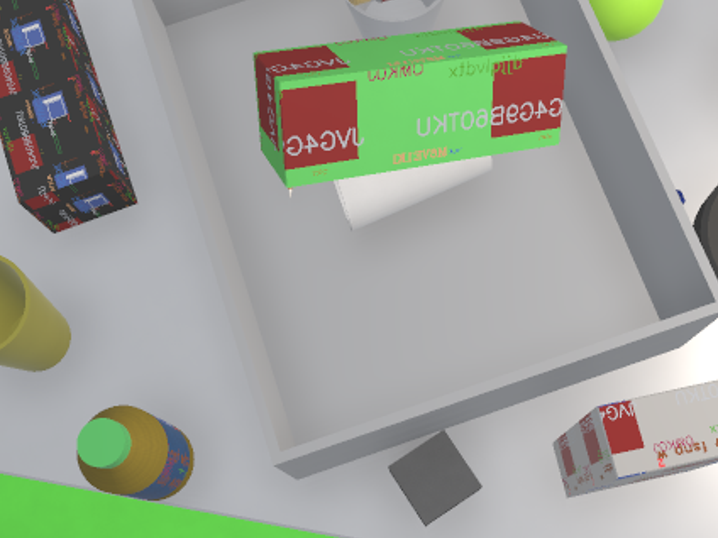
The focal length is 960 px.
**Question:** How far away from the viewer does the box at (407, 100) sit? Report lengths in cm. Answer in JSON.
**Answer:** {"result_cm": 61.0}

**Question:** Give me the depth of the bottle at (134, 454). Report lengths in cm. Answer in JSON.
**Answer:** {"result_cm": 60.4}

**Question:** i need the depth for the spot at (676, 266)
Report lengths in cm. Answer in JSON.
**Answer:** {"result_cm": 64.5}

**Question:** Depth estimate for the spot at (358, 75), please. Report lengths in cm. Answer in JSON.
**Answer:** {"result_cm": 59.1}

